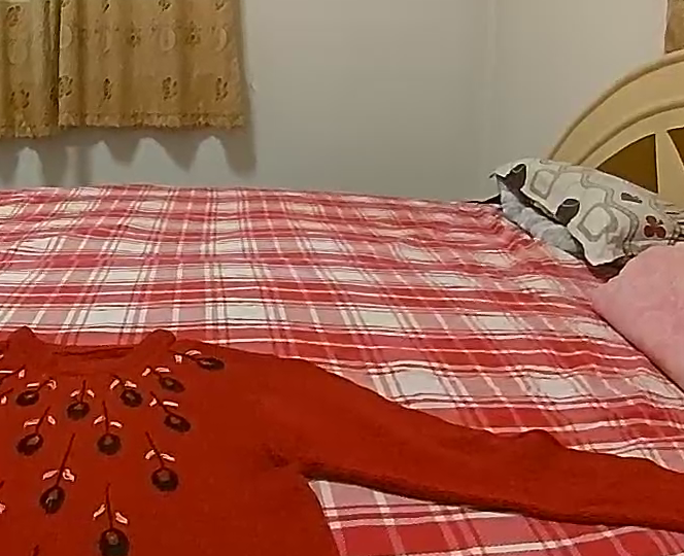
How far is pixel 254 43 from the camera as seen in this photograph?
7.470ft

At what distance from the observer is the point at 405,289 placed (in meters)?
0.91

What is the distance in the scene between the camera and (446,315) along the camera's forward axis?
2.723 feet

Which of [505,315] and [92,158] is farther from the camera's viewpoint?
[92,158]

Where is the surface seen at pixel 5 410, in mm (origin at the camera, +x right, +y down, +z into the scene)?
(-285, 107, 477)

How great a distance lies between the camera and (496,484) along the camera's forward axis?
468 mm

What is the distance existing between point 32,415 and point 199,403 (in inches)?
5.73

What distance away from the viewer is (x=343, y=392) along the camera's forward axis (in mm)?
578

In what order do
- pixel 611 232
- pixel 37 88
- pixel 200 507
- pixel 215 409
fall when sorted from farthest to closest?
pixel 37 88
pixel 611 232
pixel 215 409
pixel 200 507

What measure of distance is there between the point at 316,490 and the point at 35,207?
3.532 feet

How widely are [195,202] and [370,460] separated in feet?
3.36

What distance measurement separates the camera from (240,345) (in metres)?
0.66

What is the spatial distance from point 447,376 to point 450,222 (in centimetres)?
81.1

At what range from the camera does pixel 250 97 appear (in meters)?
2.33

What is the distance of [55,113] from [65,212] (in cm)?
112.0

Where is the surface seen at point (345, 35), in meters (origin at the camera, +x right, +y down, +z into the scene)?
(0.062, -0.932, 2.326)

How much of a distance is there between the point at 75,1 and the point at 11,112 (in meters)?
0.49

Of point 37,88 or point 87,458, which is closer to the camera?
point 87,458

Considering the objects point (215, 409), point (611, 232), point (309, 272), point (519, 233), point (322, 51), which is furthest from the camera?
point (322, 51)

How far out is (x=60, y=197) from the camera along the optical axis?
1.35 m

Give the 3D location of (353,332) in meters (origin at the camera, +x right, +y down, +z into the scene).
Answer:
(0.014, 0.062, 0.739)

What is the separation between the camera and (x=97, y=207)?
126.7cm

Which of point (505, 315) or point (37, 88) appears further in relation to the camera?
point (37, 88)
